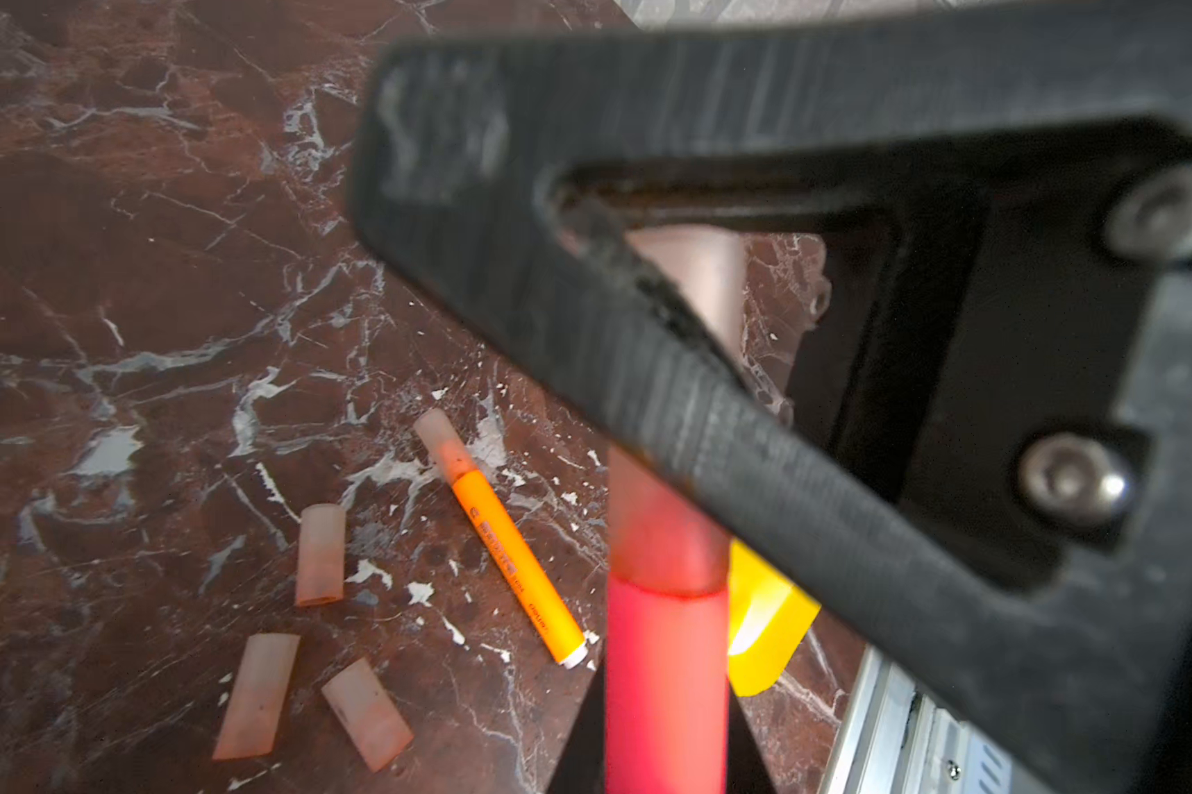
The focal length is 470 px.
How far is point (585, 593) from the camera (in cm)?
24.3
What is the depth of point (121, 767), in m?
0.151
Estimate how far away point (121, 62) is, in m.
0.247
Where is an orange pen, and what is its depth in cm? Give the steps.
Position in the image: (562, 634)
Edges: (423, 415), (579, 662)
Size in pixels = sqrt((579 - 423)**2 + (662 - 415)**2) = 292 px
Actual size ~ 13.4 cm
Depth = focal length * actual size / size in pixels = 470 * 13.4 / 292 = 21.6 cm
